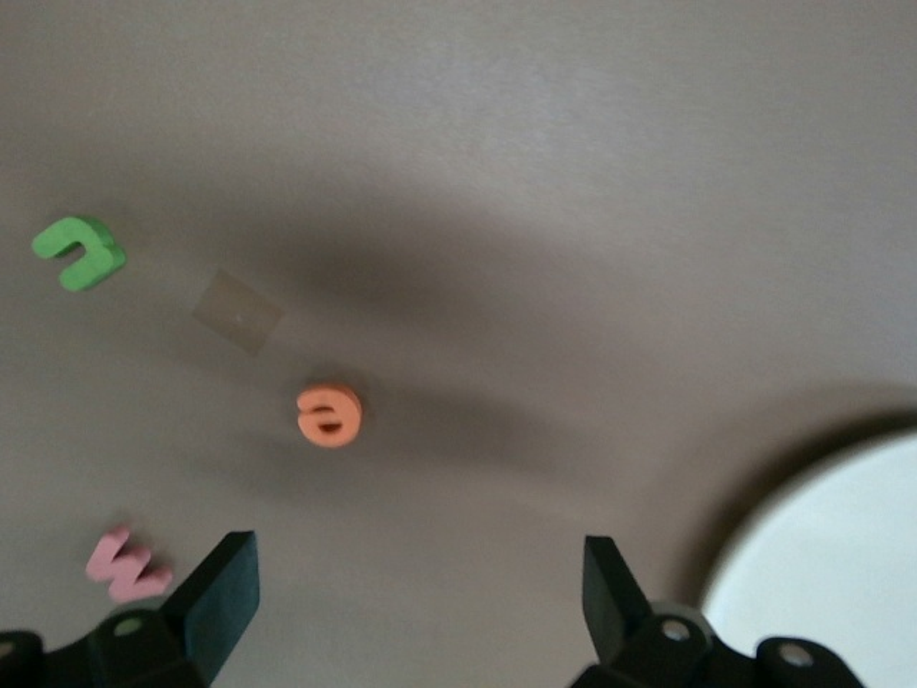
(1) Can you tell me the distance from the gripper's fingers to the beige plate at (830,559)?
Solution: 0.201 meters.
